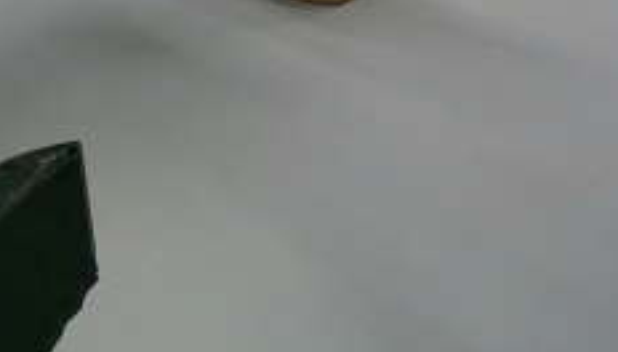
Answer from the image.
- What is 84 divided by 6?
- 14
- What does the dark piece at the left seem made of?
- Dark plastic or rubber
- Check: the spot at (x=243, y=265) nearer than 11 centimetres to camera?
- no
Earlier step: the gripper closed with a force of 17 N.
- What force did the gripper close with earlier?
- 17 N
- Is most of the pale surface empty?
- Yes, mostly empty
- Can you measure the spot at (x=411, y=132) to the spot at (x=110, y=281)? Tell me briefly.
- About 12.6 centimetres apart.
- Give the 3D distance separating the white table near (x=502, y=150) and the spot at (x=435, y=169). Tell me briefly.
- I'd say 2.7 centimetres.
- In this photo, does the white table near (x=502, y=150) lie less than 10 centimetres from the point the shot was taken from?
- no
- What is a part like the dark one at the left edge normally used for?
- It looks like a gripper finger, which is used to grasp and hold objects.
